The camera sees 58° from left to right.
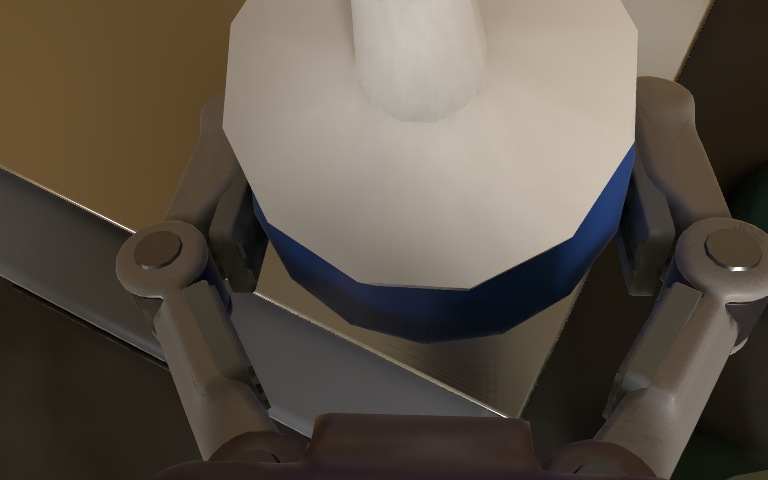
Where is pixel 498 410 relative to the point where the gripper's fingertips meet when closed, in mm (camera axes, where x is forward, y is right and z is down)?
(113, 29, 75)

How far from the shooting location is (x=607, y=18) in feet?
0.216

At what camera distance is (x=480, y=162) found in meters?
0.063

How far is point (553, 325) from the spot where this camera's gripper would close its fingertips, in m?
0.131

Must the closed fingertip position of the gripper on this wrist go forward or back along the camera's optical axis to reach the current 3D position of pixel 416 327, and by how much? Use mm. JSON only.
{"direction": "back", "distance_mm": 27}

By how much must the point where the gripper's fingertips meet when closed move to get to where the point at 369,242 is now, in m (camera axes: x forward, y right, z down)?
(-0.053, -0.011, 0.018)

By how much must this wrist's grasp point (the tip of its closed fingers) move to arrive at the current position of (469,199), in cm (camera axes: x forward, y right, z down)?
(-5.5, -0.2, 1.4)

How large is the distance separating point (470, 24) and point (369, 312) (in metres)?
0.049

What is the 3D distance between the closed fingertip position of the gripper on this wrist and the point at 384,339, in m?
0.130

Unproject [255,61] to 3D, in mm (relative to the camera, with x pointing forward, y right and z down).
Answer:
(69, -13, -18)

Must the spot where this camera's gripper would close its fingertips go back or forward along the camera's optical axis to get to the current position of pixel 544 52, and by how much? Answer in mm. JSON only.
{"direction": "back", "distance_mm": 55}

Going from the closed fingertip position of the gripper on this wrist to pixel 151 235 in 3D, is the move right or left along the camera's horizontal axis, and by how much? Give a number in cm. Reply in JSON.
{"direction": "left", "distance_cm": 4.2}

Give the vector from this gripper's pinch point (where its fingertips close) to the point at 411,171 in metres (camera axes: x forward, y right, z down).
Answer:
(-0.055, -0.007, 0.011)

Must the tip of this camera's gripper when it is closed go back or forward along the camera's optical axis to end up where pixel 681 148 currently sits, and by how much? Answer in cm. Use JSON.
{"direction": "back", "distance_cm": 1.8}

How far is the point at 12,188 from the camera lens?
0.271m

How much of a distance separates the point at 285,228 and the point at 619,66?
36mm

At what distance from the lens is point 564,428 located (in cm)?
29.2

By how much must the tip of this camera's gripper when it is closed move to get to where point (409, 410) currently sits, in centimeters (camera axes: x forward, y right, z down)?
(12.7, 0.0, 7.8)

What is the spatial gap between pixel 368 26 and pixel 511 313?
5.3cm

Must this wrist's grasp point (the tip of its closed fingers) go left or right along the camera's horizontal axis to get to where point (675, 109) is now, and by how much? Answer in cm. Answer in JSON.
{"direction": "right", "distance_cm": 3.5}
